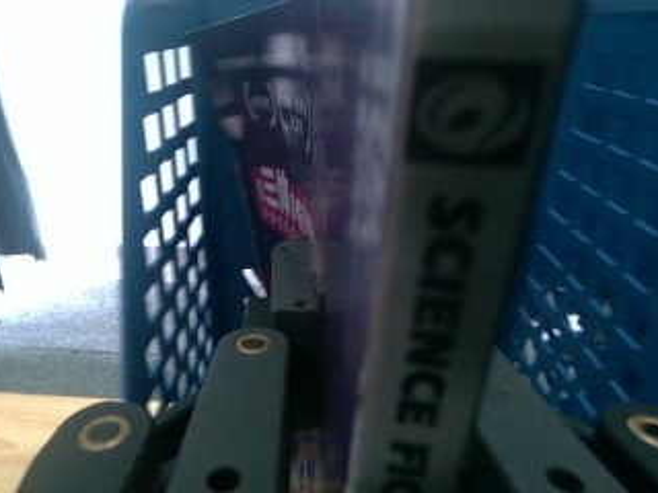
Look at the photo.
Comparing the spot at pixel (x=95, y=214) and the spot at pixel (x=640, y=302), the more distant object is the spot at pixel (x=95, y=214).
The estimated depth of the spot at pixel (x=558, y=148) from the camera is 208 mm.
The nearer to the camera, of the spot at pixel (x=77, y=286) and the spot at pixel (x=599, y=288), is the spot at pixel (x=599, y=288).
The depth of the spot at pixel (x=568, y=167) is 199 mm.
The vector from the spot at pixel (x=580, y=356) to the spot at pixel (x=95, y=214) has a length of 1729 mm.
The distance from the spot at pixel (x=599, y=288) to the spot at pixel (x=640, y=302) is 22 mm.
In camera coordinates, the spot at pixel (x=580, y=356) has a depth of 186 mm.
